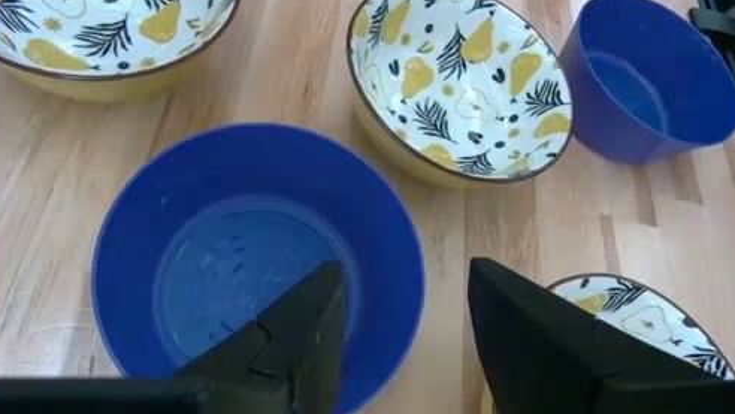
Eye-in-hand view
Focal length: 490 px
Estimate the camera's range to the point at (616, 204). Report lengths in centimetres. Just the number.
30.1
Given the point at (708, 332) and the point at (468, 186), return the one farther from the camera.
point at (708, 332)
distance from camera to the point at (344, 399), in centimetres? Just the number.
17.5
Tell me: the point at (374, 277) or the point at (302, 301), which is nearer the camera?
point at (302, 301)
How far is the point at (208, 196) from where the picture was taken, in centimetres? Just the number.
21.6
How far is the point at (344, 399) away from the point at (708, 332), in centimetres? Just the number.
23.2
